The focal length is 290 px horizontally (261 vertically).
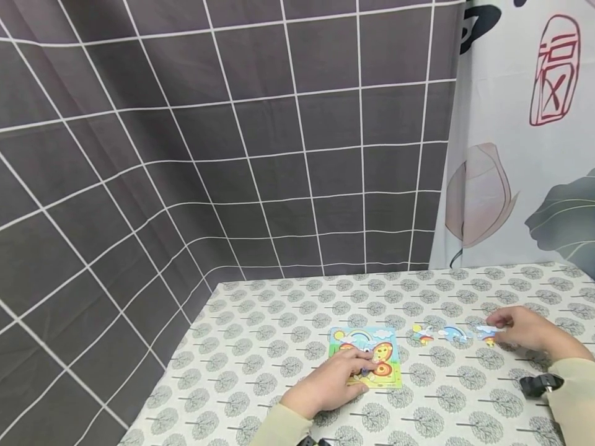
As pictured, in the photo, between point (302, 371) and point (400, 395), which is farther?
point (302, 371)

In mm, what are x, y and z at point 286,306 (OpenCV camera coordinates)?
(-28, 247, 779)

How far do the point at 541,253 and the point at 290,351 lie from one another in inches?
27.13

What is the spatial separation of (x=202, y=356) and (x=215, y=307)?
15.7 centimetres

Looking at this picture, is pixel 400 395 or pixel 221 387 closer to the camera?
pixel 400 395

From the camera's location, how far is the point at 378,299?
0.743 metres

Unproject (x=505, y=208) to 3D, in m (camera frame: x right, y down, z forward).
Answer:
(0.490, -0.039, 0.645)

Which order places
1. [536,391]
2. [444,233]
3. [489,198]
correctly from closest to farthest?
1. [536,391]
2. [489,198]
3. [444,233]

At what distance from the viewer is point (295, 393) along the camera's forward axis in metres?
0.483

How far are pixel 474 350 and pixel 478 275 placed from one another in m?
0.251

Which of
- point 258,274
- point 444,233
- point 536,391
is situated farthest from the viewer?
point 258,274

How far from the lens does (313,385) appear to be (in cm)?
48.7

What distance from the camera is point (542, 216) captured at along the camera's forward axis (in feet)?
2.139

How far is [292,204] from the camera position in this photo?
72.3cm

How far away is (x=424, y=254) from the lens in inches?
30.23

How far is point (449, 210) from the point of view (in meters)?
0.705

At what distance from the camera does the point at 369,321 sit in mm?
686

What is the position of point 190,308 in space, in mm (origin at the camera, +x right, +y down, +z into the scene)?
(-277, 247, 784)

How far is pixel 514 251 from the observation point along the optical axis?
2.339ft

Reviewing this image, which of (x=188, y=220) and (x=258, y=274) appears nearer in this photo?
(x=188, y=220)

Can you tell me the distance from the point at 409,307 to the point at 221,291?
52.7 cm

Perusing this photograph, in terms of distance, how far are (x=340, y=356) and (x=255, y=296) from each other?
13.97 inches

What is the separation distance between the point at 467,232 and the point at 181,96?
727 millimetres
